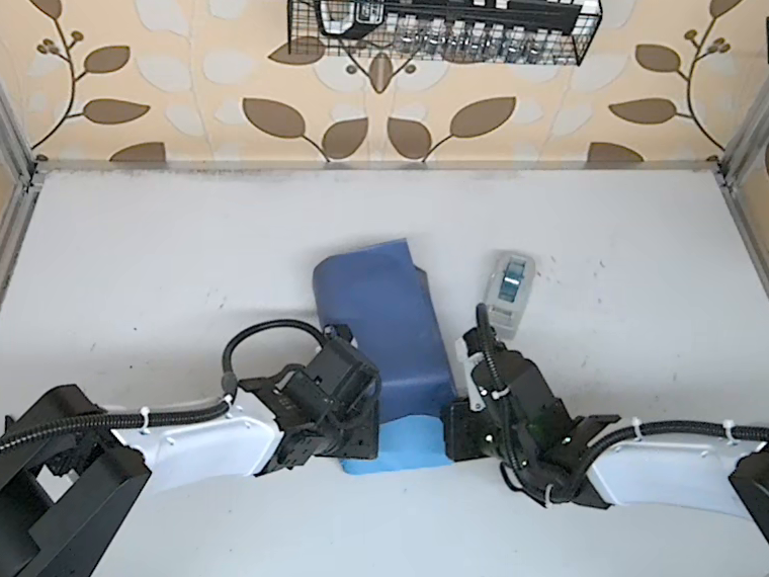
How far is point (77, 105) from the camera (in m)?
1.184
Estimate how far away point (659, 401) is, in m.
0.962
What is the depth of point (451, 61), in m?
1.126
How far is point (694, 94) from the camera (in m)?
1.154
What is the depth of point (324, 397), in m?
0.709
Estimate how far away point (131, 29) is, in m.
1.066
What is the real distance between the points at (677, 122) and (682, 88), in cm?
6.5
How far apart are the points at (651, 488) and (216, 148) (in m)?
0.864
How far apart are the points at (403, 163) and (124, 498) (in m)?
0.883
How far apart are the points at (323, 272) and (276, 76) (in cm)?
32.1
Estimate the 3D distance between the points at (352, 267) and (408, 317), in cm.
10.5
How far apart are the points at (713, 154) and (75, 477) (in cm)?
114.1
